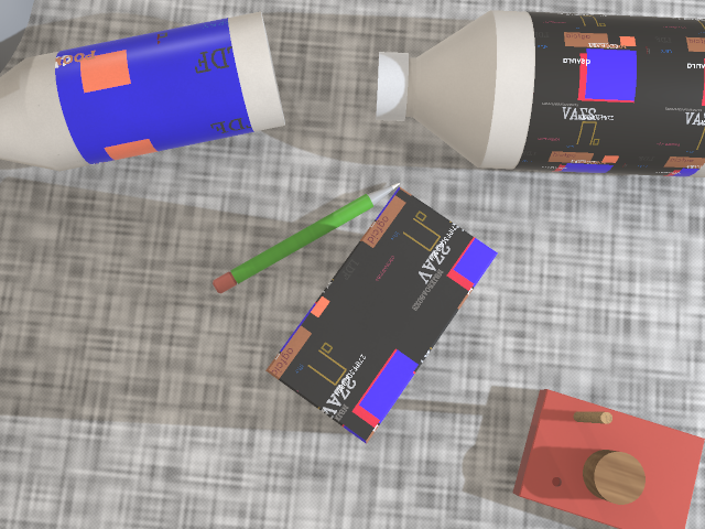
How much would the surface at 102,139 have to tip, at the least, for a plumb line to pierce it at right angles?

61°

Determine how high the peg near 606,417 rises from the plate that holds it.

3.8 centimetres

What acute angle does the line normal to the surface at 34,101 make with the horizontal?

78°

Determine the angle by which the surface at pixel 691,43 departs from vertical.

74°

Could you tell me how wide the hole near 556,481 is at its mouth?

0.4 centimetres

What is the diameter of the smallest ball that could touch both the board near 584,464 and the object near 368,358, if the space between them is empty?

5.4 centimetres

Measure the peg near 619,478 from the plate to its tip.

1.6 centimetres

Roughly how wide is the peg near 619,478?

2.1 centimetres

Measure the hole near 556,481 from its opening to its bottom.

0.3 centimetres

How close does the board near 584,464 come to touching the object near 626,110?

9.8 centimetres

